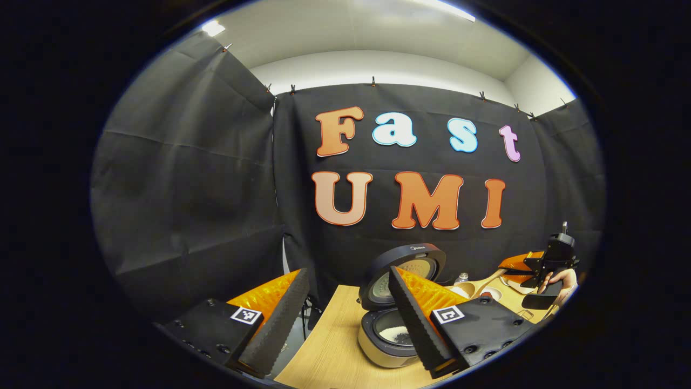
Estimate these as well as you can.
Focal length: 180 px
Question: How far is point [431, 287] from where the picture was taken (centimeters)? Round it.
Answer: 10 cm

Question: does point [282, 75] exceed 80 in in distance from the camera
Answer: nope

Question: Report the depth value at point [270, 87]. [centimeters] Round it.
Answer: 96 cm

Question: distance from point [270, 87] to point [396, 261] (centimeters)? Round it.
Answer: 143 cm

